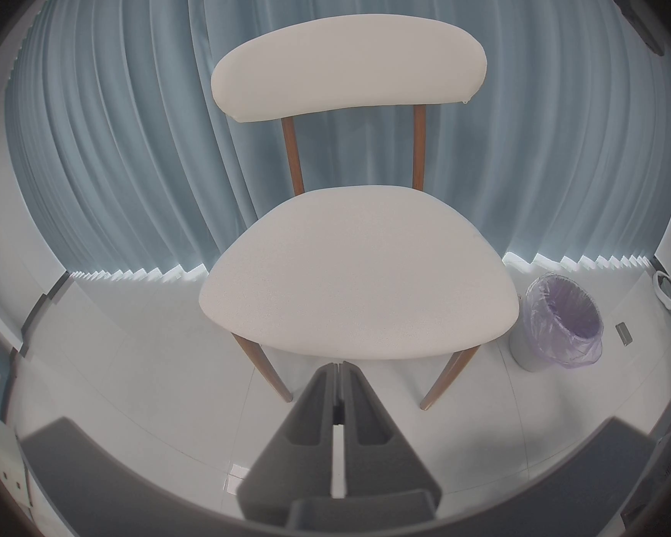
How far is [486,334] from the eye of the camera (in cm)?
16.6

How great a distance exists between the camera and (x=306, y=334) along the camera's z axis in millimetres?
188

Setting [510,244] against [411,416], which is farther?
[510,244]

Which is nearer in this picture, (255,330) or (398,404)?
(255,330)

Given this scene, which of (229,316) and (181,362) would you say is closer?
(229,316)

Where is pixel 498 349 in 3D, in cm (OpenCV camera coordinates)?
(57.8, 29.1, 55.0)

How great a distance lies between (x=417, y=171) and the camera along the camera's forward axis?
43.8cm

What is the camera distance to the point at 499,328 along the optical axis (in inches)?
6.51

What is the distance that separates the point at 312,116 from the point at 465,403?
96.8cm

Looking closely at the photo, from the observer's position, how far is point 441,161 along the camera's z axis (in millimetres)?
558

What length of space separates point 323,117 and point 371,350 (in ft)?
2.030

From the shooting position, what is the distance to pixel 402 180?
2.138ft

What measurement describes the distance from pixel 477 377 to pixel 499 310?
0.530 m

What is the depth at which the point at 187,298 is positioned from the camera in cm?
93.4

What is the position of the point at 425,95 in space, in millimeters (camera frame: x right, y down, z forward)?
(173, -327, 278)

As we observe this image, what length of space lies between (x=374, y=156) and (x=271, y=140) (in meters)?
0.329

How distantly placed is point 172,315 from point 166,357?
0.264m

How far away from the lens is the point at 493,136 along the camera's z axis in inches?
17.19

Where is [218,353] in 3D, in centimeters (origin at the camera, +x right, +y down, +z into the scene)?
(-45.0, 33.2, 66.2)

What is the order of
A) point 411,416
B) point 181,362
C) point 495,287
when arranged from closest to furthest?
1. point 495,287
2. point 411,416
3. point 181,362

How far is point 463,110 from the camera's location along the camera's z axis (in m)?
0.426

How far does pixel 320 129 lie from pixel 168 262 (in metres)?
1.264

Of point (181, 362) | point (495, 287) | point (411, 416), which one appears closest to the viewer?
point (495, 287)
